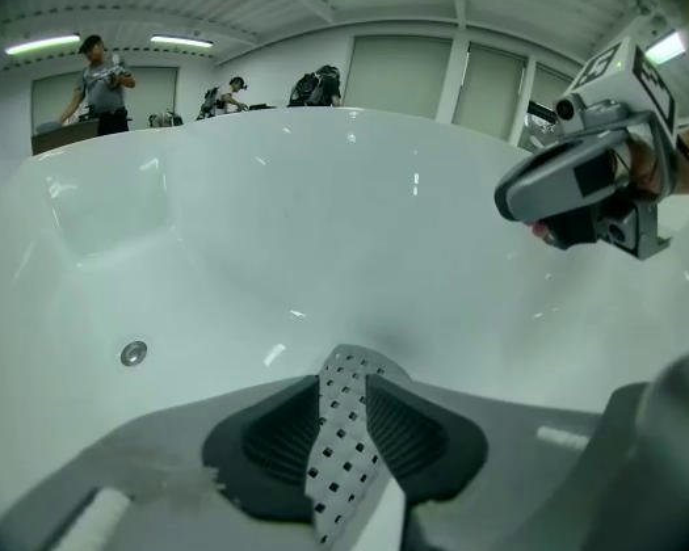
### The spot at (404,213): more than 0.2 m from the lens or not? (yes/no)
Yes

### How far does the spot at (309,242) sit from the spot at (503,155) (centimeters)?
40.0 cm

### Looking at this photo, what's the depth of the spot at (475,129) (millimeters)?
1981 mm

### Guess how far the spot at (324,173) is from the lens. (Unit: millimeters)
369 mm

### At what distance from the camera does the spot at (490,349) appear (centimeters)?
32.7 cm

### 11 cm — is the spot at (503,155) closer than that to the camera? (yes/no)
No

